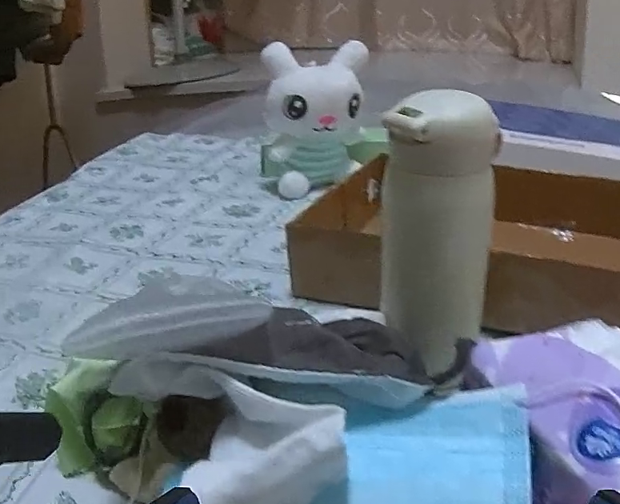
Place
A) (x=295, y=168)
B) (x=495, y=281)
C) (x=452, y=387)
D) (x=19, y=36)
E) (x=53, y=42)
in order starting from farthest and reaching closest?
(x=53, y=42) > (x=19, y=36) > (x=295, y=168) > (x=495, y=281) > (x=452, y=387)

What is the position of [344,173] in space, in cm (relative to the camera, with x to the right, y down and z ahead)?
(4.1, -9.9, 74.5)

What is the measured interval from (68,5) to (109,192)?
2.574 ft

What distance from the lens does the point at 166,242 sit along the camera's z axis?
2.018 feet

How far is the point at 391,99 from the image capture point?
46.80 inches

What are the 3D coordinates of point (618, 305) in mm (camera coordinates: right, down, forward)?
(211, 32, 371)

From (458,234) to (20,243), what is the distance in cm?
53.4

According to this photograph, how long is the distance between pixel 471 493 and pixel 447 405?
5.2cm

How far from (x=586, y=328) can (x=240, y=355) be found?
181mm

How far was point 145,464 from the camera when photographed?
0.31 meters

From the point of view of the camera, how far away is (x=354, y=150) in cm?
77.2

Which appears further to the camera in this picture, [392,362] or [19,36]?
[19,36]

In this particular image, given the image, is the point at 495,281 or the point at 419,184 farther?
the point at 495,281

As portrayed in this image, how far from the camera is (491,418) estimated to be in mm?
256

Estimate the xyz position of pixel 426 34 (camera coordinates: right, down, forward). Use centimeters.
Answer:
(41.5, -84.4, 216.1)

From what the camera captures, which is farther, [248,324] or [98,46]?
[98,46]

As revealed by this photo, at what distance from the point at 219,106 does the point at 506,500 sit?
111.3 centimetres

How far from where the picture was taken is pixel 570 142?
683 mm

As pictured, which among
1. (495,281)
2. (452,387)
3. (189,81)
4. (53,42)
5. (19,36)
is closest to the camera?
(452,387)

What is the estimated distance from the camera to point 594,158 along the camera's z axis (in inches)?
25.04

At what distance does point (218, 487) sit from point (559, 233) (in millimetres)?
470

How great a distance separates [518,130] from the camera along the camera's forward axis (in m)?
0.75

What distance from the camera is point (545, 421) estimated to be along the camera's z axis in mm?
243
